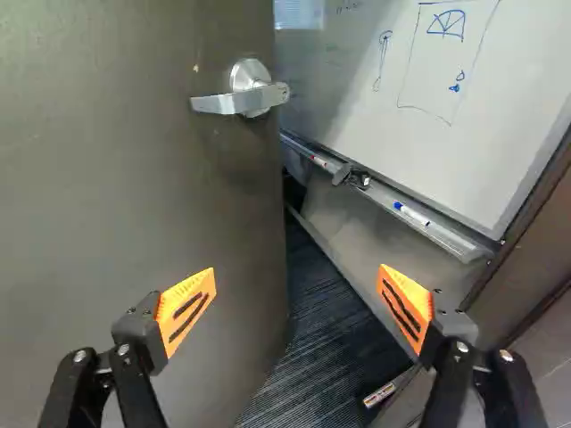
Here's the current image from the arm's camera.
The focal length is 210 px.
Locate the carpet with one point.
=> <312, 334>
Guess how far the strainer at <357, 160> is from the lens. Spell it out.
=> can't see any strainer
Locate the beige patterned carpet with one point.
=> no beige patterned carpet visible
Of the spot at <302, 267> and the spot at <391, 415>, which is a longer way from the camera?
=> the spot at <302, 267>
